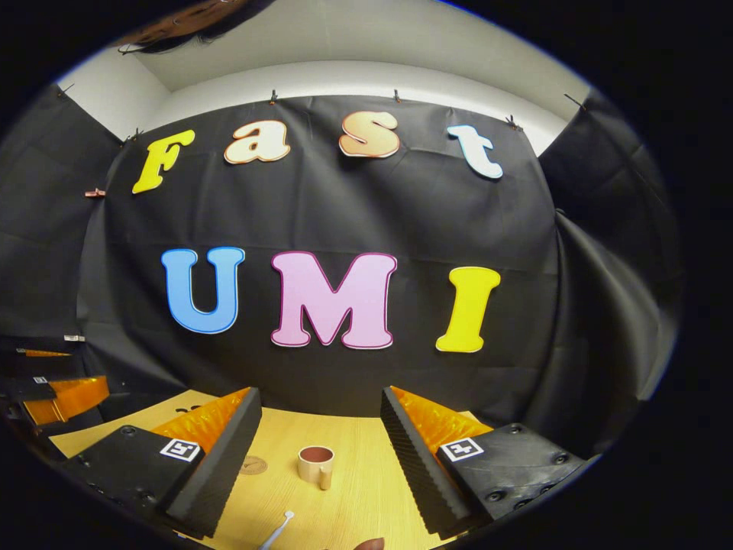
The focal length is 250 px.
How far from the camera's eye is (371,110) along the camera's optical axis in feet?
2.353

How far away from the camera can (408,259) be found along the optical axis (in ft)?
2.278

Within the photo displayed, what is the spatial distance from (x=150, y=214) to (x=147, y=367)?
673 mm

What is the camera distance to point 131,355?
554mm

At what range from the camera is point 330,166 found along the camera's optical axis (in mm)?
693

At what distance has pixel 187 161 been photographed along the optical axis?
2.040 feet

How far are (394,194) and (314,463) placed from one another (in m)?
0.799

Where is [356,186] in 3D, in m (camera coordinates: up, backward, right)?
(0.302, -0.699, -0.022)

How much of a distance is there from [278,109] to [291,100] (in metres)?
0.073

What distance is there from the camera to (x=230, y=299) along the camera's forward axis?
637mm

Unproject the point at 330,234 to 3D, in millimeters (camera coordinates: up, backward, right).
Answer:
(131, -679, -98)

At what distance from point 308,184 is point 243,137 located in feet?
1.189

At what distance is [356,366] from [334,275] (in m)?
0.312

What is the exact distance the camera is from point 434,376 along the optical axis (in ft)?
2.268

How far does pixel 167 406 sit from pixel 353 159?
116.1 cm

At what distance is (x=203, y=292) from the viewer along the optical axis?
63.0 cm

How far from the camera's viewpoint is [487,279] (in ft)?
2.261

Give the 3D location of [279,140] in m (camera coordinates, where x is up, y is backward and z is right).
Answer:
(0.530, -0.683, -0.272)
